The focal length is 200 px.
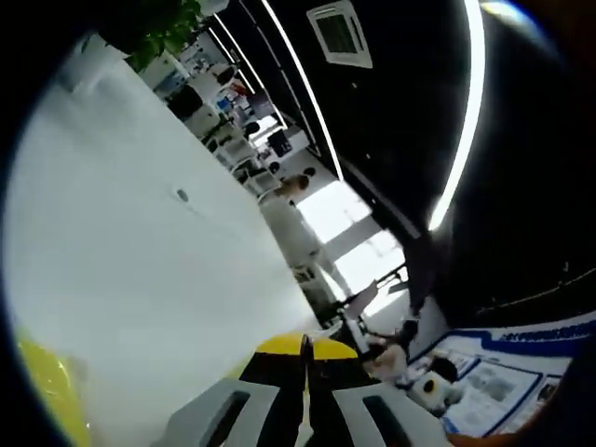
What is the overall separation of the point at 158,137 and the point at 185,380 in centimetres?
61.4

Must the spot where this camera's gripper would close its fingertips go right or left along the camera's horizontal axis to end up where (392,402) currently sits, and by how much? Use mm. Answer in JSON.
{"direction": "right", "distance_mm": 30}

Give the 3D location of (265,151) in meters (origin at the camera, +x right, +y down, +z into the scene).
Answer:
(-0.814, -1.759, 3.455)

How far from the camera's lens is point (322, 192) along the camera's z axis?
571.0 cm

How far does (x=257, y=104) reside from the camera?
2.543 metres

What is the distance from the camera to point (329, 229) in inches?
207.27

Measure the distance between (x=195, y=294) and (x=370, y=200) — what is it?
5371 mm

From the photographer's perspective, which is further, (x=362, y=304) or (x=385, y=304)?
(x=385, y=304)

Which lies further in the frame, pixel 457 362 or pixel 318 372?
pixel 457 362

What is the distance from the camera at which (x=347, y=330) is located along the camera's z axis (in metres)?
0.881

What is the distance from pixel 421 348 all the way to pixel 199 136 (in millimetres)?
5893

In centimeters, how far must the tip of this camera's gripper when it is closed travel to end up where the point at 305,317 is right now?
67.3

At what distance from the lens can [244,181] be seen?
298.1 cm

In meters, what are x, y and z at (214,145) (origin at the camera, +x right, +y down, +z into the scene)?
(-1.233, -1.279, 2.166)

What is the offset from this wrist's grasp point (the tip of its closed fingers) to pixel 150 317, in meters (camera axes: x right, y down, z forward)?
(-0.192, 0.041, 0.048)

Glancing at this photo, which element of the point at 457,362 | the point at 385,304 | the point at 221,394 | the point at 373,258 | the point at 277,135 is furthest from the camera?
the point at 373,258

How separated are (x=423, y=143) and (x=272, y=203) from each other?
2338 millimetres

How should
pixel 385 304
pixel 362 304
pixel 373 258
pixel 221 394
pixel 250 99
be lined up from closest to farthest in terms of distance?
pixel 221 394 < pixel 362 304 < pixel 250 99 < pixel 385 304 < pixel 373 258

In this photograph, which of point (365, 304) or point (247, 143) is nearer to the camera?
point (365, 304)

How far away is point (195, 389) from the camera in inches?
6.28

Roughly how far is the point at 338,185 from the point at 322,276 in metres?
3.995

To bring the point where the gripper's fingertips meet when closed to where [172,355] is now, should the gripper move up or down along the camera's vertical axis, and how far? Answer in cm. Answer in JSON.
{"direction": "down", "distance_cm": 8.6}

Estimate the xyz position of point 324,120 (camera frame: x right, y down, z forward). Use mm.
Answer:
(367, -2732, 3802)

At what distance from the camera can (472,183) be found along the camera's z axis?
1747 mm

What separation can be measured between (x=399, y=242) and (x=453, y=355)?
10.239ft

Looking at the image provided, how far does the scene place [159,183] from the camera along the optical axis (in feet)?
1.087

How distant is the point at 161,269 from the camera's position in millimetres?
237
